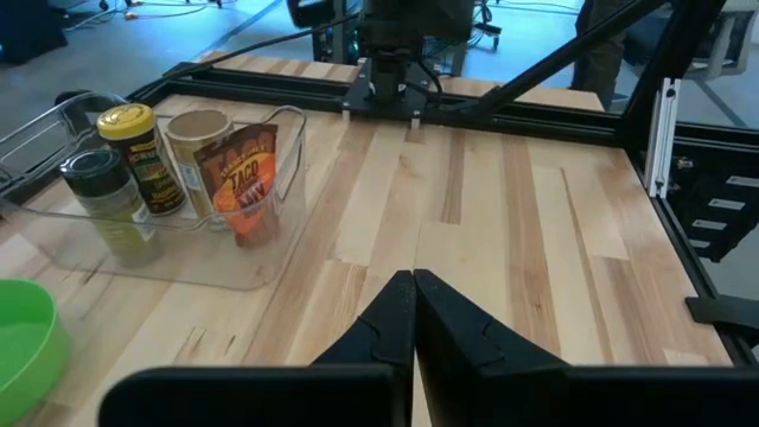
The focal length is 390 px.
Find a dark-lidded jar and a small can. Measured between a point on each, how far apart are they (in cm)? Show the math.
Dark-lidded jar: at (96, 173), depth ≈ 30.5 cm
Small can: at (131, 134), depth ≈ 35.7 cm
Difference across the image ≈ 4.3 cm
Depth difference = 35.7 − 30.5 = 5.2 cm
Total distance = √(difference across the image² + depth difference²) = √(4.3² + 5.2²) = 6.7 cm
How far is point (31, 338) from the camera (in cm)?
30.8
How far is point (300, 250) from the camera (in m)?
0.40
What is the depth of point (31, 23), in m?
2.82
